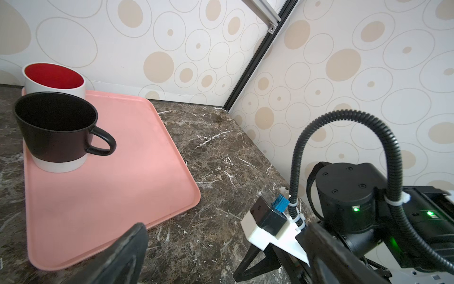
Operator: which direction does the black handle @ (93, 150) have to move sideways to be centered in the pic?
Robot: right
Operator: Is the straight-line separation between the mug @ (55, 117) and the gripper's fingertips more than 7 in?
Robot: Yes
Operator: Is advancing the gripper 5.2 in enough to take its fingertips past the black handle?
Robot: No
